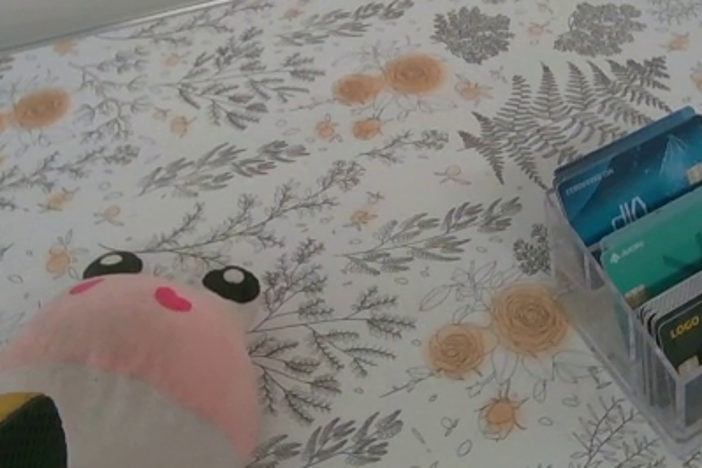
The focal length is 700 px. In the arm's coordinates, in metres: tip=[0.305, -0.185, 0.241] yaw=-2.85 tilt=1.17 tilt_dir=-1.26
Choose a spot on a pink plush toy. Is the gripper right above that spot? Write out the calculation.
Pink plush toy: at (138, 358)
Going straight down, the gripper lands: below the image
Error right in the image: about -0.108 m
Error up in the image: about 0.088 m
Image right, in the arm's axes = (cos(yaw), sin(yaw)) = (cos(-2.85), sin(-2.85)) = (-0.958, -0.287)
Image up, in the arm's axes = (-sin(yaw), cos(yaw)) = (0.287, -0.958)
Move = error right * image right + error up * image up = -0.108 * (-0.958, -0.287) + 0.088 * (0.287, -0.958) = (0.129, -0.053) m
Target = tip + move = (0.305, -0.185) + (0.129, -0.053) = (0.434, -0.238) m
Length of the move = sqrt(0.129^2 + (-0.053)^2) = 0.139 m
Lined up (within 0.02 m)? 0.139 >= 0.02, so no
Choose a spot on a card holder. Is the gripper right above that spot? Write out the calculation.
Card holder: at (690, 407)
Going straight down, the gripper lands: below the image
Error right in the image: about 0.118 m
Error up in the image: about 0.086 m
Image right, in the arm's axes = (cos(yaw), sin(yaw)) = (cos(-2.85), sin(-2.85)) = (-0.958, -0.287)
Image up, in the arm's axes = (-sin(yaw), cos(yaw)) = (0.287, -0.958)
Move = error right * image right + error up * image up = 0.118 * (-0.958, -0.287) + 0.086 * (0.287, -0.958) = (-0.088, -0.116) m
Target = tip + move = (0.305, -0.185) + (-0.088, -0.116) = (0.217, -0.301) m
Length of the move = sqrt((-0.088)^2 + (-0.116)^2) = 0.146 m
Lined up (within 0.02 m)? 0.146 >= 0.02, so no
